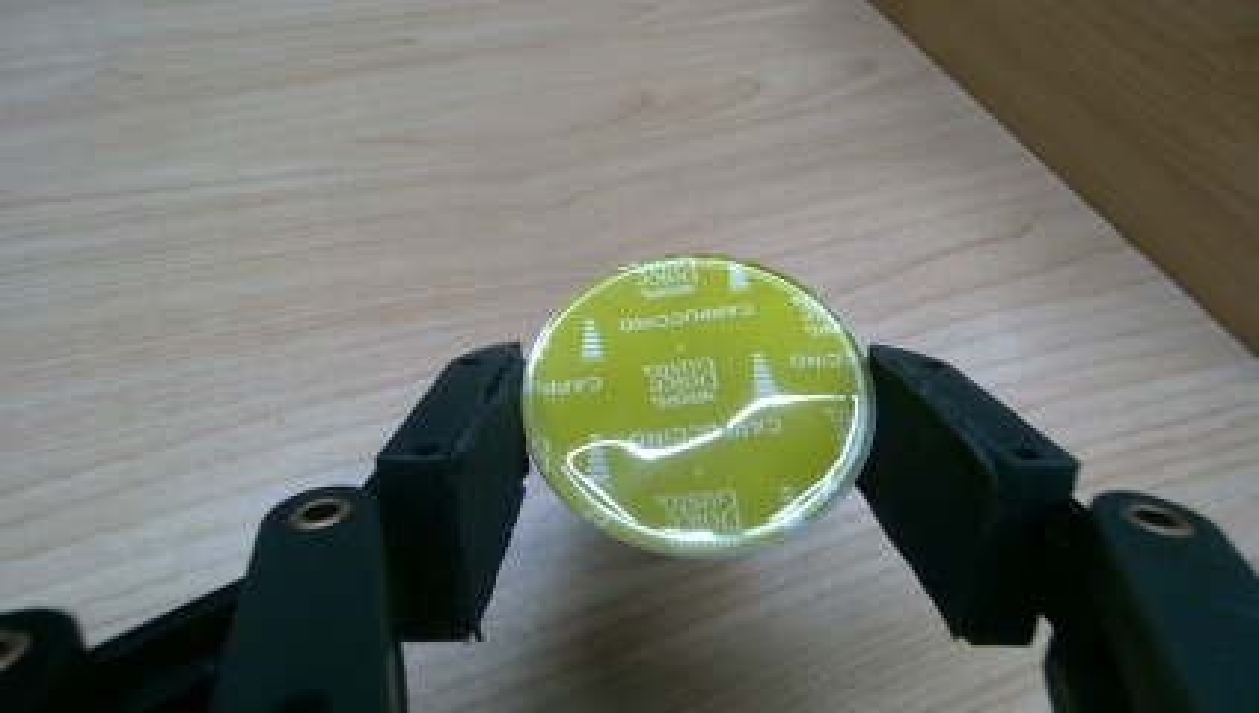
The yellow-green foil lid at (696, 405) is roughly 4.6 cm across.
